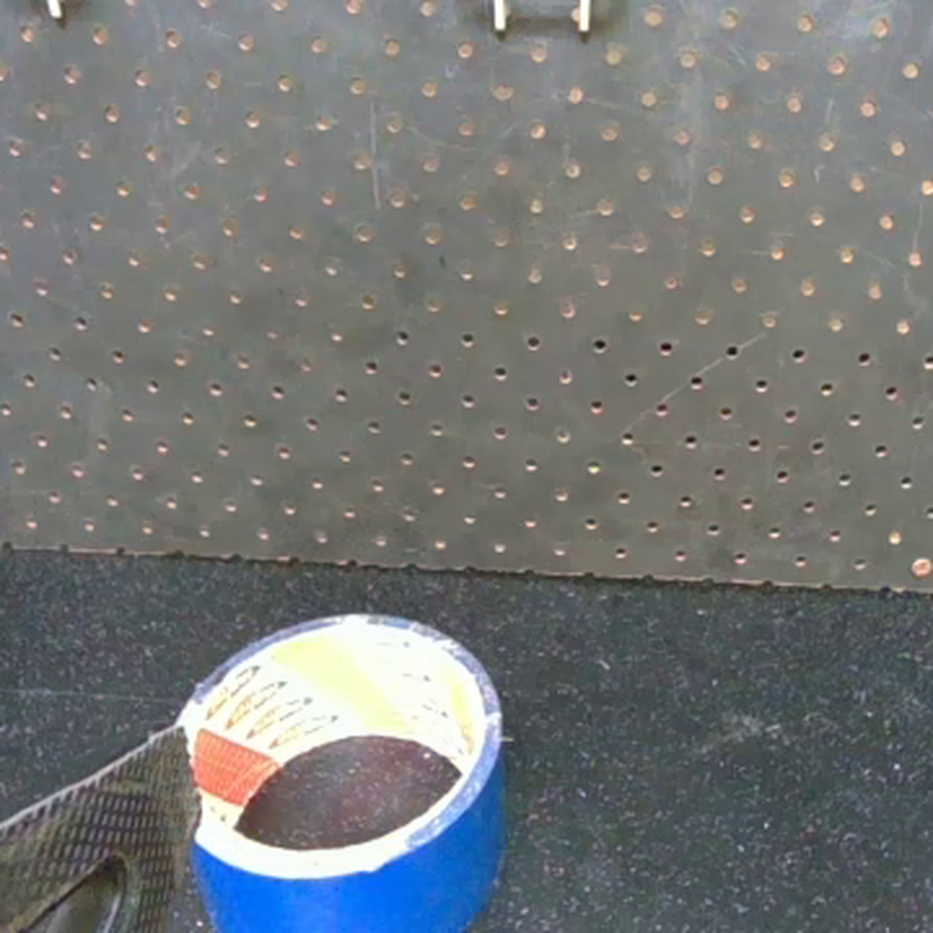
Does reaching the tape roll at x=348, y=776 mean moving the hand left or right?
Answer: Left
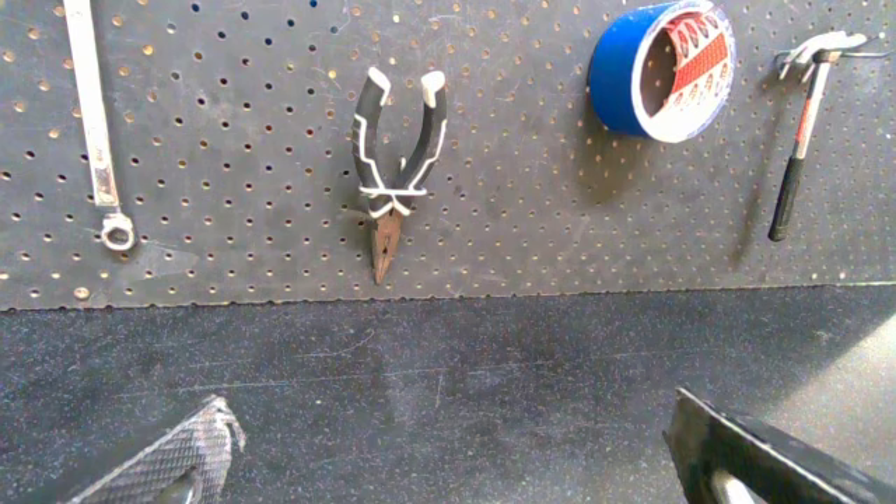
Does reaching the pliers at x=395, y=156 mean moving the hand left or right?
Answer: Left
